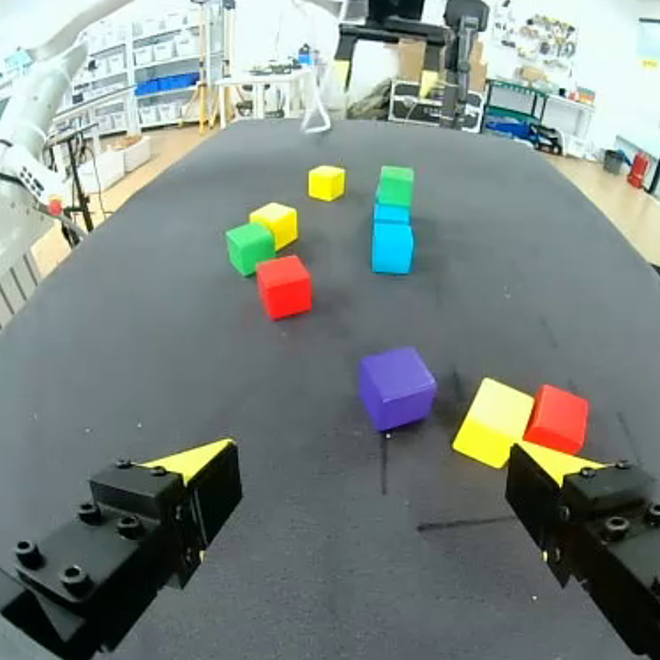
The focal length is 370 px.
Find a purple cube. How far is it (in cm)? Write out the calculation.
Pixel: (399, 383)
Edge pixels: (386, 352), (409, 424)
Size in pixels = √((409 − 386)² + (424 − 352)²) = 76 px
True size ≈ 4.0 cm
Depth = focal length × true size ÷ size in pixels = 370 × 4.0 ÷ 76 = 19.5 cm
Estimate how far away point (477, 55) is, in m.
2.91
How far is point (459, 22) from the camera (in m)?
1.81
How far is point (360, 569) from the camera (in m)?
0.14
